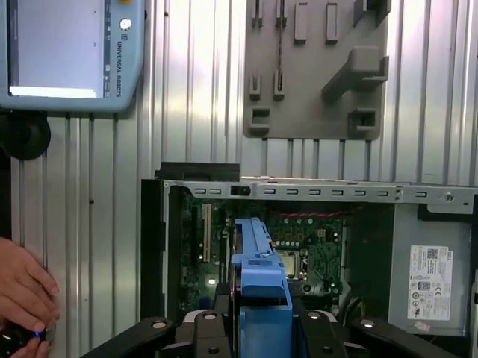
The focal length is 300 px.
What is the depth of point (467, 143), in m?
0.446
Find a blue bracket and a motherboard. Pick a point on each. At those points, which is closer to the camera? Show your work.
Blue bracket: at (266, 322), depth ~ 12.3 cm
Motherboard: at (308, 238), depth ~ 45.2 cm
Depths: 12.3 < 45.2
Answer: blue bracket
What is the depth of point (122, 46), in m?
0.428
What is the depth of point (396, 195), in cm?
28.8
